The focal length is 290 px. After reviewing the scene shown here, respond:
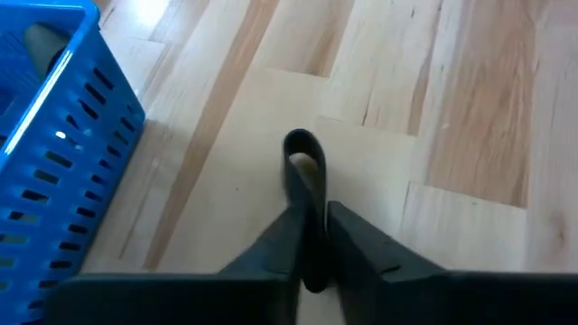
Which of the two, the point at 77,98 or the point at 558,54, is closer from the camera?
the point at 77,98

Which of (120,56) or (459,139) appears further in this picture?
(120,56)

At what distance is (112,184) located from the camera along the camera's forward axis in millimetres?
134

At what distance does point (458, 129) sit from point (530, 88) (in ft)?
0.130

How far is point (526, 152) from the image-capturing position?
11.9cm

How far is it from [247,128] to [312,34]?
65mm

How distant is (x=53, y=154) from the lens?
99 millimetres

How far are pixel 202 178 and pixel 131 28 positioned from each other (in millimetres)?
118

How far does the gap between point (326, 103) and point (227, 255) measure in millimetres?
82

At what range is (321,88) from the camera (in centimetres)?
14.5

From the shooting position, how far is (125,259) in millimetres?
125

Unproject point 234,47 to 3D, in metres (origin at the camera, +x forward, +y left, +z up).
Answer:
(0.164, 0.032, 0.066)

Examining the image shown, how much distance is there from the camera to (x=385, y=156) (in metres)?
0.127

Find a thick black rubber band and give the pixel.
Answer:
[302,167]

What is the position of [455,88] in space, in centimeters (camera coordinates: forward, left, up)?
(13.5, -7.7, 3.6)

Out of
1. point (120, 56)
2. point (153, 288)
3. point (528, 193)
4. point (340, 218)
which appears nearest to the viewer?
point (153, 288)

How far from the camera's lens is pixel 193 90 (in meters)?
0.155

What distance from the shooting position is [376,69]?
0.145m
